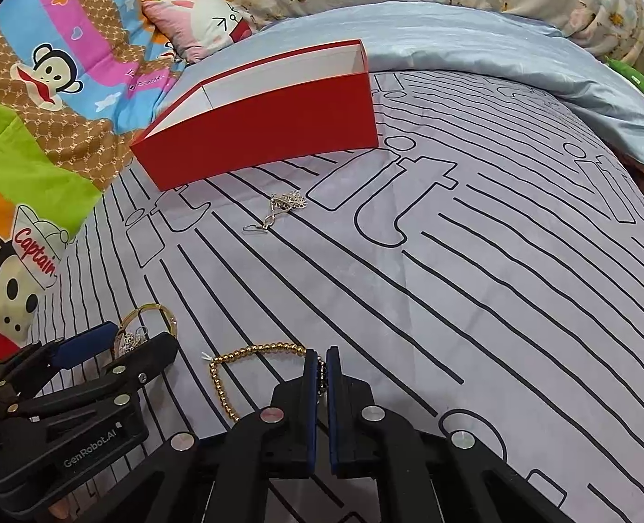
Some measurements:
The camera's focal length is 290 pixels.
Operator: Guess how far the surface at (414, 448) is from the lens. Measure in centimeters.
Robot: 5.8 centimeters
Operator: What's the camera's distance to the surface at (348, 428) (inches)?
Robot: 2.8 inches
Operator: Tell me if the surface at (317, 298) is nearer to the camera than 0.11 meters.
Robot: nope
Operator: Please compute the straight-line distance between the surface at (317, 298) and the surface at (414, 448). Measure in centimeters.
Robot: 10.0 centimeters
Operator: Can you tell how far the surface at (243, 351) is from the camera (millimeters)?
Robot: 141 millimeters
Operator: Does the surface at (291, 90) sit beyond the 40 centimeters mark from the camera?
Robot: nope
